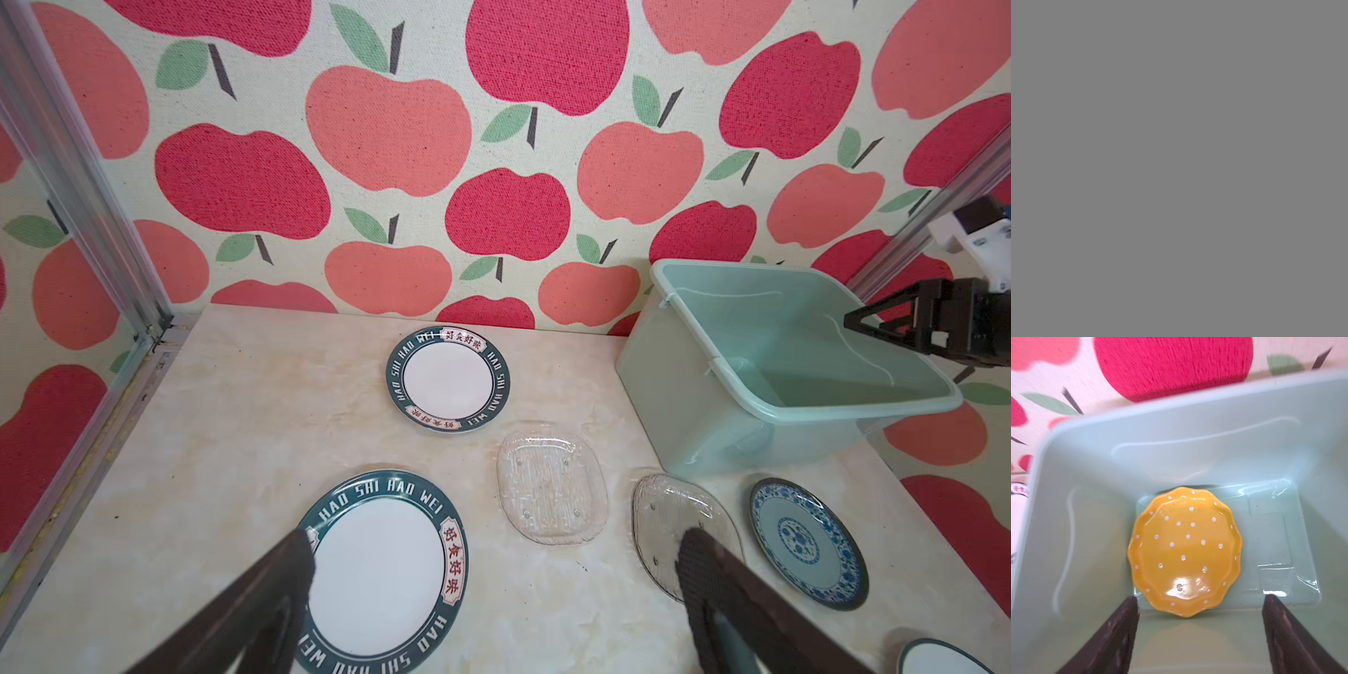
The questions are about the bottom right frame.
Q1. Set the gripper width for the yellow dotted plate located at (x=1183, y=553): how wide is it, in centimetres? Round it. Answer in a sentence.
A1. From the image, the width of the yellow dotted plate located at (x=1183, y=553) is estimated at 19 cm.

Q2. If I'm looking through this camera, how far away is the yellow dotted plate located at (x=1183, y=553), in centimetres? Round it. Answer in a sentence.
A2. The yellow dotted plate located at (x=1183, y=553) appears at a camera distance of 32 cm.

